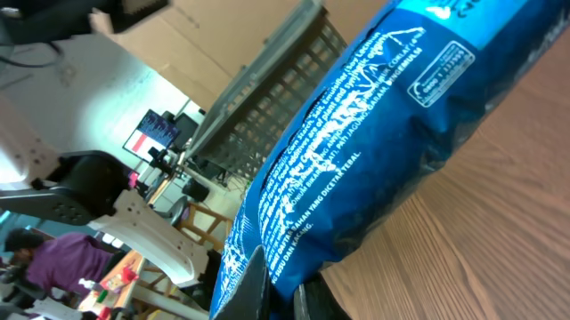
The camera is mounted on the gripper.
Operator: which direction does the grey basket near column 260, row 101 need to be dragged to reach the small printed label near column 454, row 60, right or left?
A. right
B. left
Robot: A
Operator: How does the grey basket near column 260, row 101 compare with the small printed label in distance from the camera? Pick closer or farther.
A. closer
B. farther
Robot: B
